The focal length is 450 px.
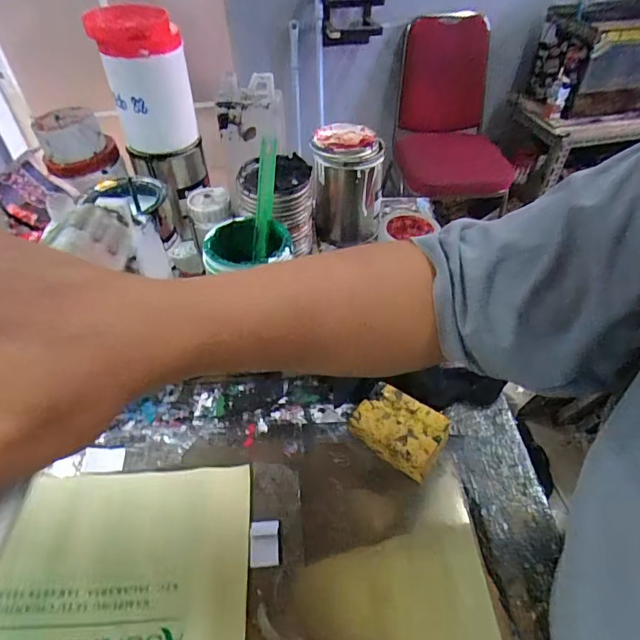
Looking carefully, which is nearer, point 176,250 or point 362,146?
point 176,250

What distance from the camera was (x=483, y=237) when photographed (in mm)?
314

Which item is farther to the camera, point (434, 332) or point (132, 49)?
point (132, 49)

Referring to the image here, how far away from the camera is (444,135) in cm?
204.5

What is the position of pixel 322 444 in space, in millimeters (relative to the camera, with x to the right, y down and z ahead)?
(3, 140, 508)

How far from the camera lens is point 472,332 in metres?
0.30

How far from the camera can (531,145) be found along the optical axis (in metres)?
2.15

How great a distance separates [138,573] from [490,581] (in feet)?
1.05

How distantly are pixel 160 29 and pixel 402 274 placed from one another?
1.599 feet

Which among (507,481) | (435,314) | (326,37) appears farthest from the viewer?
(326,37)

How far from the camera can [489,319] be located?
0.29 meters

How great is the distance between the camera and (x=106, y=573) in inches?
16.16

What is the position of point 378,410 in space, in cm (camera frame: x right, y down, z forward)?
(6.4, 10.0, 49.5)

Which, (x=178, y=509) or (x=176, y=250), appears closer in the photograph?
(x=178, y=509)

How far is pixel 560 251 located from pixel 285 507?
0.35 metres

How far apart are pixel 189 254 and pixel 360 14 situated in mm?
1558

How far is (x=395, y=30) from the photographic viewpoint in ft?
5.81

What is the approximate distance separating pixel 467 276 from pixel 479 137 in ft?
6.56

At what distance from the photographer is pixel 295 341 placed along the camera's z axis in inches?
10.47

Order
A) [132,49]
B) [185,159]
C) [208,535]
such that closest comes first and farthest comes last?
[208,535] < [132,49] < [185,159]

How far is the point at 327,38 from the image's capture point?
1660mm

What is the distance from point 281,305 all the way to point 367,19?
72.15 inches

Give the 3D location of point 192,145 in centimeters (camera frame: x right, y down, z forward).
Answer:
(-18.6, -25.5, 65.8)
